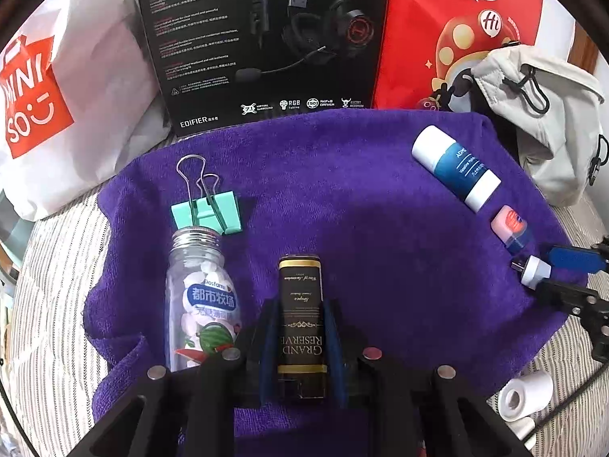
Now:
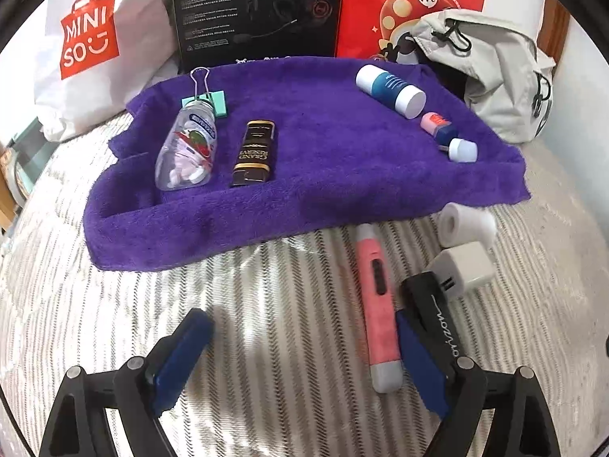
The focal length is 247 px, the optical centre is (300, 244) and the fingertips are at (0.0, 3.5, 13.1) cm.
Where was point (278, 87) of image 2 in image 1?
[310, 161]
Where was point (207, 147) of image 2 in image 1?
[230, 338]
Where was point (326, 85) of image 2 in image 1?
[373, 153]
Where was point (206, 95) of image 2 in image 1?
[206, 200]
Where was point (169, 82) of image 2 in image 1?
[150, 157]
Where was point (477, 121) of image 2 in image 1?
[547, 212]
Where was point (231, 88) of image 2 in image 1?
[242, 164]
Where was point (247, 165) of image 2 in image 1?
[298, 370]
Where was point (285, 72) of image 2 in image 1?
[317, 135]
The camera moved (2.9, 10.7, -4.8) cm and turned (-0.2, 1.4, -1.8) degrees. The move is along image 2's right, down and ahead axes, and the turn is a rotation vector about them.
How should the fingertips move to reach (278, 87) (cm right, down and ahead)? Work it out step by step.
Same point in image 1: (310, 161)
Lens distortion: too large to triangulate
Depth: about 23.0 cm
Right of the camera: about -2.4 cm
Down from the camera: about -17.1 cm
From the fingertips = (right, down, depth) - fingertips = (-2.4, -17.1, 23.0) - (0.0, 3.5, 13.1) = (-2.4, -20.6, 9.9) cm
Would closing now pinch that exact spot? no
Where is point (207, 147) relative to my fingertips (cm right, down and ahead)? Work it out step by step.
Same point in image 1: (230, 338)
Lens distortion: too large to triangulate
Depth: about 15.2 cm
Right of the camera: about -6.4 cm
Down from the camera: about -6.7 cm
From the fingertips = (right, down, depth) - fingertips = (-6.4, -6.7, 15.2) - (0.0, 3.5, 13.1) = (-6.4, -10.2, 2.1) cm
Would closing now pinch that exact spot? no
